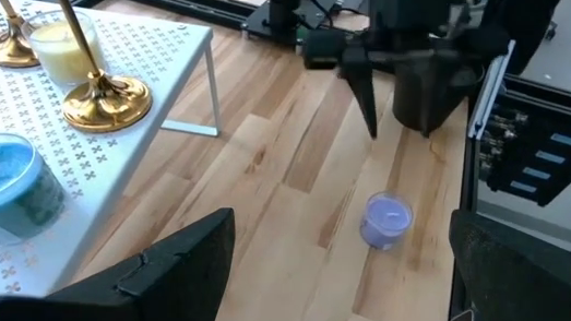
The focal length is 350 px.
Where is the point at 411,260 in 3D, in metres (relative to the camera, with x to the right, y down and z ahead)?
(0.142, 0.113, 0.388)

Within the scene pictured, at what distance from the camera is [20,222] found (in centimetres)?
21.0

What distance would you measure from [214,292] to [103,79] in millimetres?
242

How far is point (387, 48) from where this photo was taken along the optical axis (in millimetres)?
328

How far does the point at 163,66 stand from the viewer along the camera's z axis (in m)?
0.341

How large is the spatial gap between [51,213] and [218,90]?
0.376m

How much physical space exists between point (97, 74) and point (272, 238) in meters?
0.234

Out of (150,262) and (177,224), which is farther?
(177,224)

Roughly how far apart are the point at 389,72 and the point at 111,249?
1.661 feet

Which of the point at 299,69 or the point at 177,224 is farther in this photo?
the point at 299,69

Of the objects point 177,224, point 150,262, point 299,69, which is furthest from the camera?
point 299,69

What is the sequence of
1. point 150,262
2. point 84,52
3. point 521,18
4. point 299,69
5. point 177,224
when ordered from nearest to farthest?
point 150,262 → point 84,52 → point 177,224 → point 521,18 → point 299,69

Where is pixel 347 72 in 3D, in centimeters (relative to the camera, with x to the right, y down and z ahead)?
(5.9, -8.3, 33.1)

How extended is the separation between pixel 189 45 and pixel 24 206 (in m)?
0.221

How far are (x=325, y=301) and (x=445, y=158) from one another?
27.8 centimetres

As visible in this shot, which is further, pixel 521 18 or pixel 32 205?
pixel 521 18

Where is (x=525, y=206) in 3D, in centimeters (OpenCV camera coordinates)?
(111.4, 21.5, 155.0)

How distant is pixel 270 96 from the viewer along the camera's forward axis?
0.565 meters

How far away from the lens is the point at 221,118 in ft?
1.730

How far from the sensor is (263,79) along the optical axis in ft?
1.953

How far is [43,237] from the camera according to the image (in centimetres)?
22.1

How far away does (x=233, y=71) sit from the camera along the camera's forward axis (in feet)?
1.984

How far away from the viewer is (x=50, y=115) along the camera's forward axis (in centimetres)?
29.2
